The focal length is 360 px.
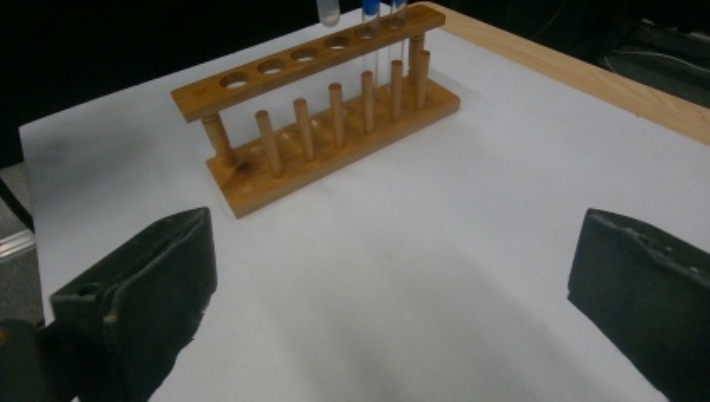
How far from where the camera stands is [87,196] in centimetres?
31.6

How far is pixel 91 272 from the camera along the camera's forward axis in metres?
0.062

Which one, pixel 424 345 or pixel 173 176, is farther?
pixel 173 176

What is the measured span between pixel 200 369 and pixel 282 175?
0.500ft

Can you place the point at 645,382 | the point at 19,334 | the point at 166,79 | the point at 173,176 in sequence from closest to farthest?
the point at 19,334 < the point at 645,382 < the point at 173,176 < the point at 166,79

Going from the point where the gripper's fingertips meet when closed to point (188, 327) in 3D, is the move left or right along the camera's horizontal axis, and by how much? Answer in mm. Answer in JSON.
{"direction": "left", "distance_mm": 43}

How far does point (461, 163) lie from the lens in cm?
31.8

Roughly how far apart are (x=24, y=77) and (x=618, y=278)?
64.5cm

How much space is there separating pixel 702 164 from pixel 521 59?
0.239m

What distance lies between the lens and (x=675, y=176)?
0.956 feet

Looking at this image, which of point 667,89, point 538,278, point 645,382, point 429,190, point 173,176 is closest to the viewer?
point 645,382

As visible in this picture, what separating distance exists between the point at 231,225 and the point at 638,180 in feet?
1.081

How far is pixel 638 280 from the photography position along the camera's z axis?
69 mm

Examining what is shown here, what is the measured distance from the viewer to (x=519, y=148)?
327 millimetres

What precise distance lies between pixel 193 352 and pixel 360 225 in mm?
140

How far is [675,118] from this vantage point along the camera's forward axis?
371mm

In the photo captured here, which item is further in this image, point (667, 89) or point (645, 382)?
point (667, 89)

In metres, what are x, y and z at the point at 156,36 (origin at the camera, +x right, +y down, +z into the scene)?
(-0.287, -0.241, 0.525)

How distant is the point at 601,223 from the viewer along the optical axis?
0.077 m

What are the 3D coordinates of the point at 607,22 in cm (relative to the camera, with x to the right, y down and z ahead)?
(95.2, -67.4, 135.4)

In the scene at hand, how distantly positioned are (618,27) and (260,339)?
5.945 ft

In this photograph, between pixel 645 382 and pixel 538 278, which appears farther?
pixel 538 278

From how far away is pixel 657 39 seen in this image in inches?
64.74

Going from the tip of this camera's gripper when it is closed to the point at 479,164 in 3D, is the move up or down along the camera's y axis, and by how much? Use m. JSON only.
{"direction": "up", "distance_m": 0.040}

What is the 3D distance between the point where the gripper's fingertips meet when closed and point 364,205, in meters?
0.181

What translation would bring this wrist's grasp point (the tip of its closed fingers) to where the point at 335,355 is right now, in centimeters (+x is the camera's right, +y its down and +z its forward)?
(-2.0, 8.3, 10.3)

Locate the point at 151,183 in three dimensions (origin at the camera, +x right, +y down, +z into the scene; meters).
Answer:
(-0.181, -0.017, 0.324)
